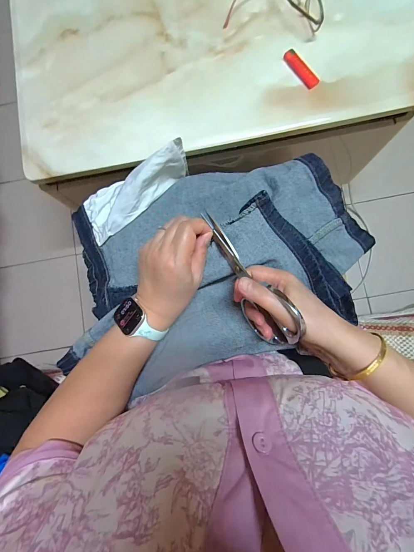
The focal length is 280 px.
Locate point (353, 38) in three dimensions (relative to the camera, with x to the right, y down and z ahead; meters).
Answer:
(0.251, -0.407, 0.473)

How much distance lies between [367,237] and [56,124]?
1.819 ft

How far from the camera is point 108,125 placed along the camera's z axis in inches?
19.38

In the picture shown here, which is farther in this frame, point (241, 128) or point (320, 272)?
point (241, 128)

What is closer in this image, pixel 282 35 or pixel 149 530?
pixel 149 530

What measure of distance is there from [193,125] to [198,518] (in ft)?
1.75

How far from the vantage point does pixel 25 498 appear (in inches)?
9.27

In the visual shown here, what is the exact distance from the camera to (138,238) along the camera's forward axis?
1.288ft

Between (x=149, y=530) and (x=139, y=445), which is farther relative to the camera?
(x=139, y=445)

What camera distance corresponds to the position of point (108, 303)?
39.4 cm

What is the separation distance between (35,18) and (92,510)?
77.2 centimetres

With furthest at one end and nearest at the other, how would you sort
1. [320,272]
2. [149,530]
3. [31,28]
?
[31,28]
[320,272]
[149,530]

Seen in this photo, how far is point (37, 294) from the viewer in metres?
1.01

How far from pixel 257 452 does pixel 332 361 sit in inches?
6.08

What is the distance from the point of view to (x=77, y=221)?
0.45 m

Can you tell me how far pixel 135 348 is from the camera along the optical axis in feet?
1.11

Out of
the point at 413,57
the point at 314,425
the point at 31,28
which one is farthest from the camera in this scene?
the point at 31,28

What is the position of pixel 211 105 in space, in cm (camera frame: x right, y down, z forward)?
(0.8, -30.1, 48.8)

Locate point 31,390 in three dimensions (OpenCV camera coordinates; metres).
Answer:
(-0.293, 0.192, 0.460)

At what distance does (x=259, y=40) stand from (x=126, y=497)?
67.0cm

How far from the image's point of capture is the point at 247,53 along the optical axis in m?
0.49

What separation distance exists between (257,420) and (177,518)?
0.288 feet

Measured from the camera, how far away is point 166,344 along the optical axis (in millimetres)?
372
